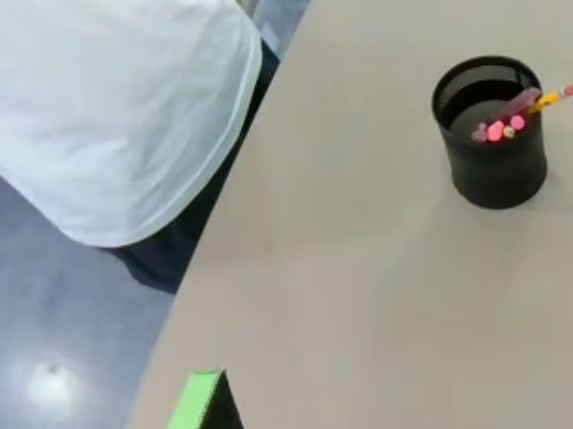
<question>Please compare the holder at pixel x=497, y=175 and the point at x=38, y=92 and say which is nearer to the camera.</question>
<answer>holder at pixel x=497, y=175</answer>
<question>Please compare the point at x=240, y=60 and the point at x=298, y=280 and say which is nearer to the camera.</question>
<answer>point at x=298, y=280</answer>
<question>Please compare the point at x=139, y=77 and the point at x=266, y=351 and say which is nearer to the camera.</question>
<answer>point at x=266, y=351</answer>
